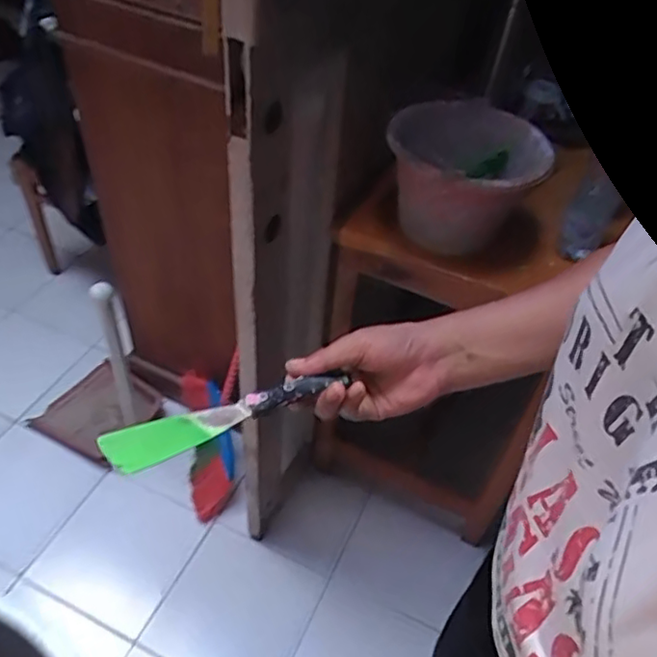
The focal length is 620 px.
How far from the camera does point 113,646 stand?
1.26 meters

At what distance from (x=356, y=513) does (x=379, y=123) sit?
0.88 meters

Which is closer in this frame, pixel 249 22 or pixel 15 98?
pixel 249 22

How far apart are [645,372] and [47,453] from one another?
1.56 m

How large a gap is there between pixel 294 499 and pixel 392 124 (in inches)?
35.66

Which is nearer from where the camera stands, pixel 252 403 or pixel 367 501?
pixel 252 403

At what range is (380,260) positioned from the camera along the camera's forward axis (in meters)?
0.99

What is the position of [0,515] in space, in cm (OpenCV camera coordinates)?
(-76.2, 43.6, 144.0)

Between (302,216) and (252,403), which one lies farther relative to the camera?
(302,216)

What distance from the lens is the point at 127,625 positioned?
129.0cm

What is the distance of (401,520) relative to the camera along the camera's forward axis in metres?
1.46

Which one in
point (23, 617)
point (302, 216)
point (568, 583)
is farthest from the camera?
point (23, 617)

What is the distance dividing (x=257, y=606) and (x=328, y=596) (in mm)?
153

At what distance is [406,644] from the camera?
1293 mm

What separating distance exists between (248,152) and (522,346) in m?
0.38

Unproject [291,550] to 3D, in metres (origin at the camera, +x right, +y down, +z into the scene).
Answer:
(-0.084, 0.502, 1.400)

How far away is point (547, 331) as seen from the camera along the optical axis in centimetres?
51.9

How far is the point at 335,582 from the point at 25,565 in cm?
68.5

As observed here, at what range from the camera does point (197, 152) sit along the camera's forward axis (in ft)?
3.65

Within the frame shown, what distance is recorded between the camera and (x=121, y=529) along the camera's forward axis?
56.74 inches

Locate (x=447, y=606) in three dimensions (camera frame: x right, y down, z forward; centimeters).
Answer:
(26.0, 60.7, 135.4)

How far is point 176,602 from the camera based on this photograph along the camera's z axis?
133.4cm

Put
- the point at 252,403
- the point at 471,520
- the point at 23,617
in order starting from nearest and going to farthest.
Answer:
1. the point at 252,403
2. the point at 23,617
3. the point at 471,520
